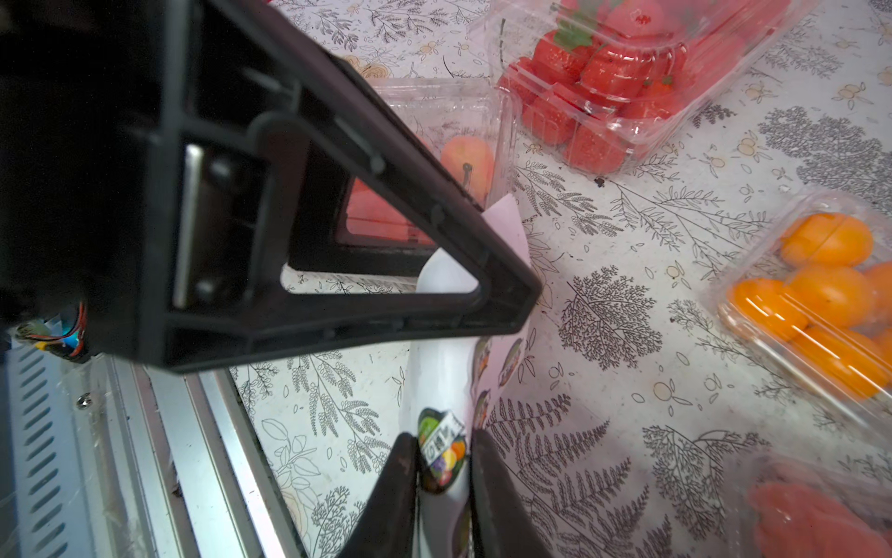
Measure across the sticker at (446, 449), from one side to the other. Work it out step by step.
True span ~ 1.3 cm
Edge pixels: (420, 451), (466, 448)
Span in pixels = sqrt((466 - 420)**2 + (451 - 448)**2) = 46 px
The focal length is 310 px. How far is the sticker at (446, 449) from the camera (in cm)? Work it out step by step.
Distance = focal length * true span / span in pixels = 310 * 1.3 / 46 = 8.8 cm
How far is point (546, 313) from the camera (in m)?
0.201
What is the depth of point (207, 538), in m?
0.175
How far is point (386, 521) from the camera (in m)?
0.063
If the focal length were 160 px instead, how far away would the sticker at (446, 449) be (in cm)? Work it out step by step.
Distance = focal length * true span / span in pixels = 160 * 1.3 / 46 = 4.5 cm
